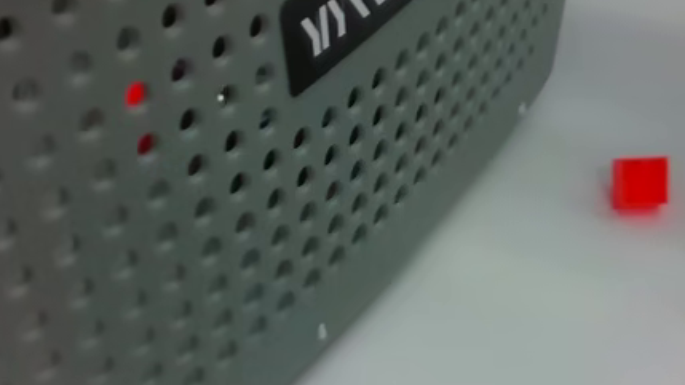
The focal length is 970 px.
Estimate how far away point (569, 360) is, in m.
0.272
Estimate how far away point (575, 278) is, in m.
0.298
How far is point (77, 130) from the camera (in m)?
0.157
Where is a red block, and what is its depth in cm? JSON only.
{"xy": [641, 181], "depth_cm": 31.7}
